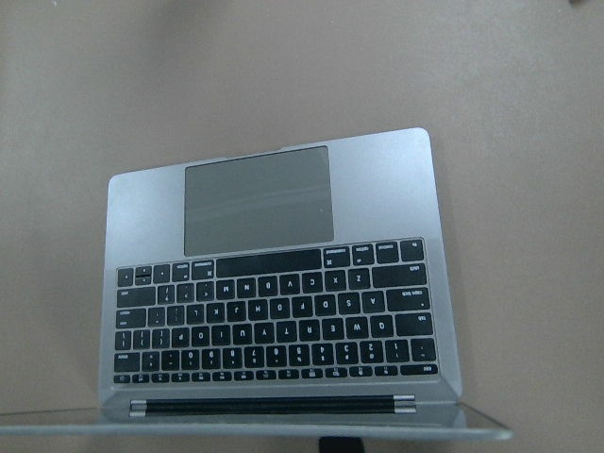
Estimate depth: the spot at (587, 358). (Unit: centimetres) Round it. Just the number.
Answer: 30
Let me know the depth of the spot at (18, 394). (Unit: centimetres) Round it. Just the number.
Answer: 41
Range to the spot at (4, 415) (centimetres)? Round it. Just the number.
Answer: 41
What is the distance between the camera and the spot at (122, 145) (centimetres)? Round it. Just the number.
Answer: 44
What's the z-distance of the spot at (392, 395) from the camera (centimetres)? Round it. Just the number.
Answer: 32
The spot at (125, 437) vs the spot at (50, 228): is the first one farther from the camera?
Answer: No
